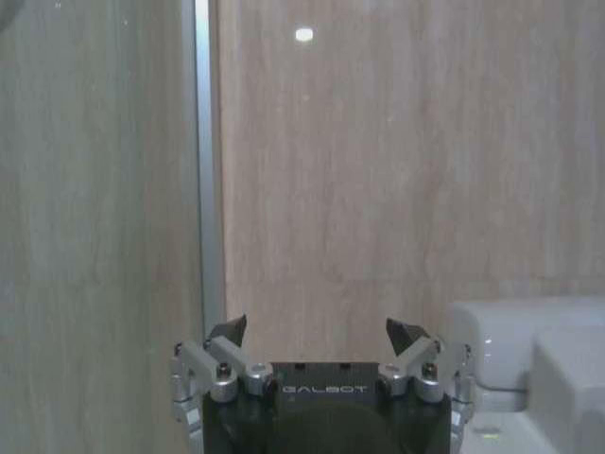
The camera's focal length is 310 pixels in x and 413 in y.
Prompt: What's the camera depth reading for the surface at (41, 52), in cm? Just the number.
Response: 54.4

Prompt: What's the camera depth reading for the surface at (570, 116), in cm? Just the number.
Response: 54.5

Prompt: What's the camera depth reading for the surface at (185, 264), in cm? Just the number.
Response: 52.4

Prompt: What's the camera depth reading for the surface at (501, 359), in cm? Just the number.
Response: 38.2

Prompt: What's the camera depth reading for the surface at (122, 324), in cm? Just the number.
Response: 53.0

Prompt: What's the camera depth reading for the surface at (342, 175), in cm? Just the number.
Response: 55.1

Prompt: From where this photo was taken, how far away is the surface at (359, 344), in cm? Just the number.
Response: 56.8

